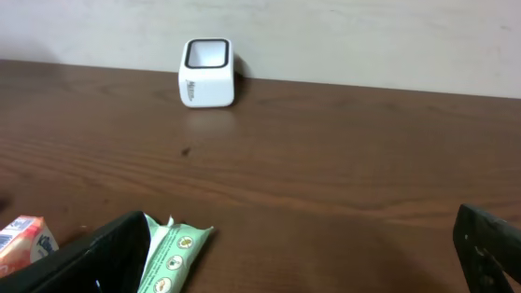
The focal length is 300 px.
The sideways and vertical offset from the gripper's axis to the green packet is 0.100 m to the left and 0.125 m down.
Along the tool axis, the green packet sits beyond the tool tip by 0.117 m.
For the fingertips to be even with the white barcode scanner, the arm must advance 0.409 m.
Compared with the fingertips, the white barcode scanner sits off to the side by 0.147 m to the left.
